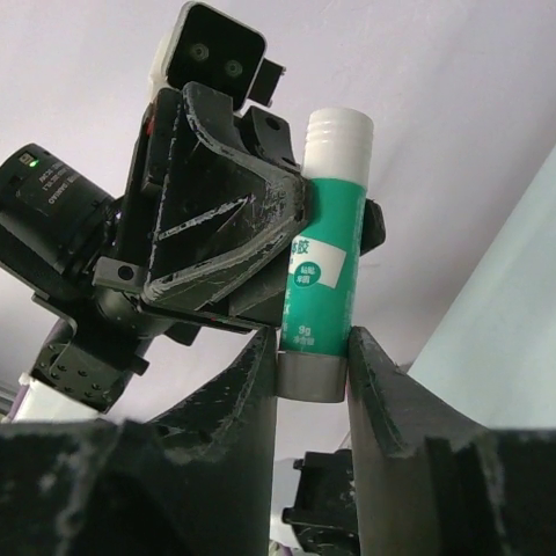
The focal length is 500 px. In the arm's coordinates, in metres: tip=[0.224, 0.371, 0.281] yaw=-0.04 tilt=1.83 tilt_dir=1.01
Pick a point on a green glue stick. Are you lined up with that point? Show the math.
Green glue stick: pixel (319, 298)
Spot straight below the gripper: right of the image
Error right in the image ≈ 0.016 m (measured parallel to the ground, though from here the point appears left of the landing spot)
Error up in the image ≈ -0.012 m
Image right, in the arm's axes = (cos(yaw), sin(yaw)) = (cos(-0.04), sin(-0.04)) = (0.999, -0.040)
Image up, in the arm's axes = (-sin(yaw), cos(yaw)) = (0.040, 0.999)
Move = error right · image right + error up · image up = 0.016 · (0.999, -0.040) + (-0.012) · (0.040, 0.999) = (0.016, -0.013) m
New position = tip + move = (0.224, 0.371) + (0.016, -0.013) = (0.240, 0.358) m
Length of the move = √(0.016² + (-0.013)²) = 0.021 m
Lined up (within 0.02 m)? 0.021 ≥ 0.02, so no
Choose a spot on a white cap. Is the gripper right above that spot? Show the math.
White cap: pixel (339, 127)
Spot straight below the gripper: right of the image
Error right in the image ≈ 0.057 m (measured parallel to the ground, though from here the point appears left of the landing spot)
Error up in the image ≈ 0.007 m
Image right, in the arm's axes = (cos(yaw), sin(yaw)) = (cos(-0.04), sin(-0.04)) = (0.999, -0.040)
Image up, in the arm's axes = (-sin(yaw), cos(yaw)) = (0.040, 0.999)
Move = error right · image right + error up · image up = 0.057 · (0.999, -0.040) + 0.007 · (0.040, 0.999) = (0.057, 0.005) m
New position = tip + move = (0.224, 0.371) + (0.057, 0.005) = (0.281, 0.376) m
Length of the move = √(0.057² + 0.005²) = 0.057 m
Lined up (within 0.02 m)? 0.057 ≥ 0.02, so no
